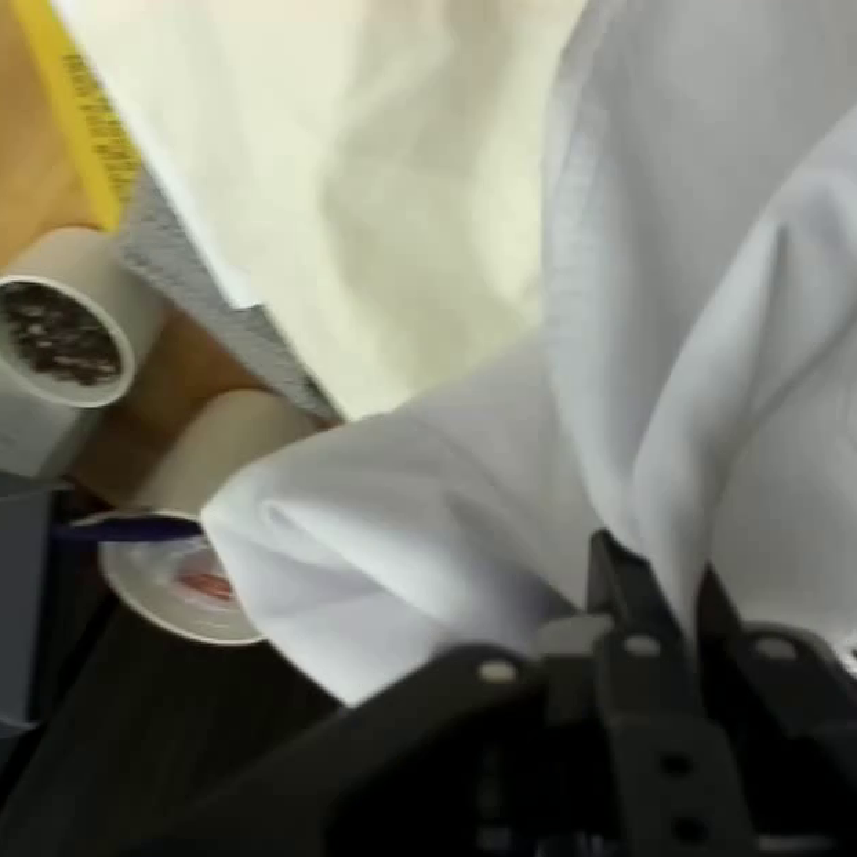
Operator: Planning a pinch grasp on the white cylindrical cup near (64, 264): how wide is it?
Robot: about 7.7 cm
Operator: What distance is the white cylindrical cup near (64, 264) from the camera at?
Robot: about 47.7 cm
